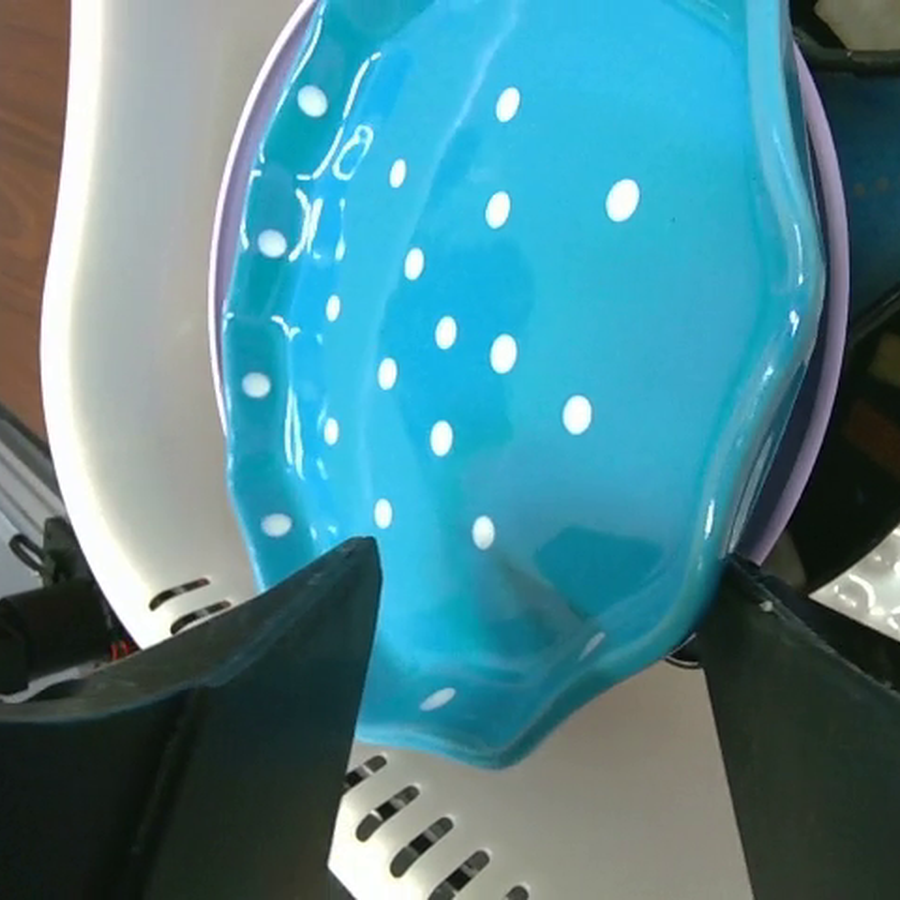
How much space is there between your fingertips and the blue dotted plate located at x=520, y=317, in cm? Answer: Approx. 5.0 cm
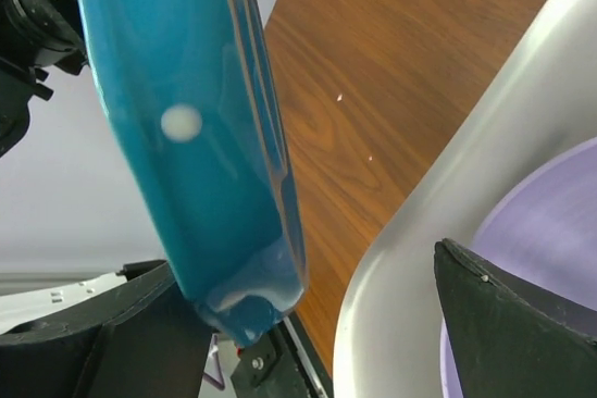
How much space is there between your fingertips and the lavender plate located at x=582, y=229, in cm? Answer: Approx. 11.3 cm
